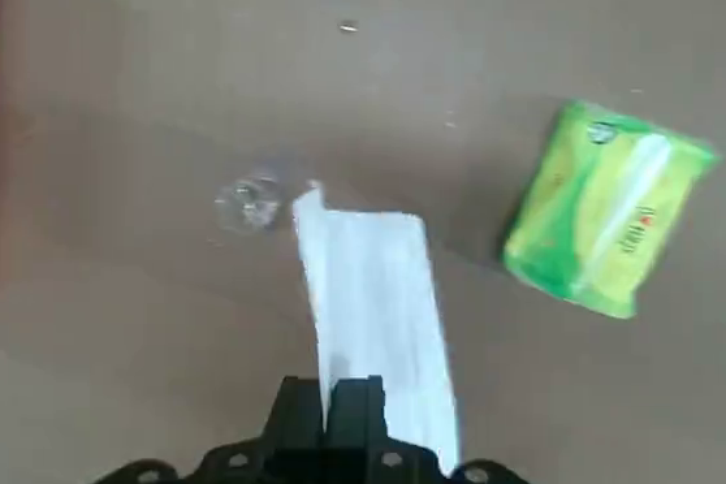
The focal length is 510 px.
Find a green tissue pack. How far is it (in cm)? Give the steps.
Pixel: (613, 184)
Edges: (569, 299), (645, 122)
Size in pixels = √((645 − 569)² + (299 − 122)²) = 193 px
Real size ≈ 12.7 cm
Distance from the camera = focal length × real size ÷ size in pixels = 510 × 12.7 ÷ 193 = 33.6 cm
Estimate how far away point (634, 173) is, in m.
0.318
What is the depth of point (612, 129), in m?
0.320
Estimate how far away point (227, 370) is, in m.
0.456
